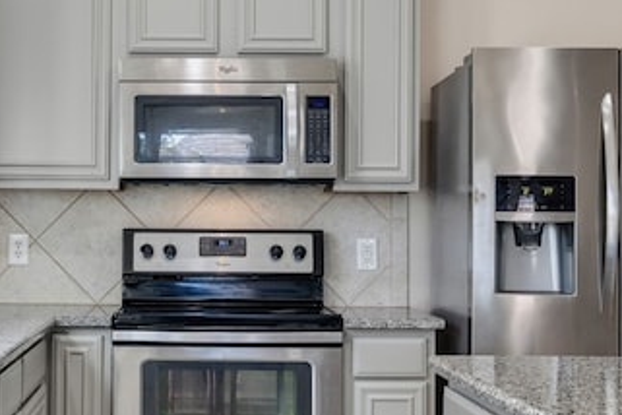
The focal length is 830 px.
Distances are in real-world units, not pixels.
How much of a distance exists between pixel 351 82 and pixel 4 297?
5.21 ft

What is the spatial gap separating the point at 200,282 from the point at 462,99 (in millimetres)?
1164

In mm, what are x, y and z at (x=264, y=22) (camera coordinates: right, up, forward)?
(-174, 671, 3044)

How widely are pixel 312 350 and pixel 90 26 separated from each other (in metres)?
1.41

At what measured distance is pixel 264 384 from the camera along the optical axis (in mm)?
2780

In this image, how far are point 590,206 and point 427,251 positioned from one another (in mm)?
739

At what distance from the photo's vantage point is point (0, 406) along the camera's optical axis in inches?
80.1

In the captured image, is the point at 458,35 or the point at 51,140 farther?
the point at 458,35

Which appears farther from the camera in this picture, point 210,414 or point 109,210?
point 109,210

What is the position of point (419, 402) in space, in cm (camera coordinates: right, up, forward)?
(37, -67, 286)

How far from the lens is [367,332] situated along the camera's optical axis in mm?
2850

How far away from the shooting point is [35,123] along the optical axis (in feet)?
9.65

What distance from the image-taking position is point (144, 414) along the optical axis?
272cm

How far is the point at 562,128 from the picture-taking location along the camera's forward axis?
284 centimetres

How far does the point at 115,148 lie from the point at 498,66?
135 cm

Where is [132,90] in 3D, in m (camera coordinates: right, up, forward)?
(-0.63, 0.41, 2.89)

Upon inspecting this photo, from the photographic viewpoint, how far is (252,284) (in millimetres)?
3189

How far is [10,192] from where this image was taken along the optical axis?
3.20m

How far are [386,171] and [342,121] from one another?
0.24 m

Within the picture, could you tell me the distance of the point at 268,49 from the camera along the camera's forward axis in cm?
304
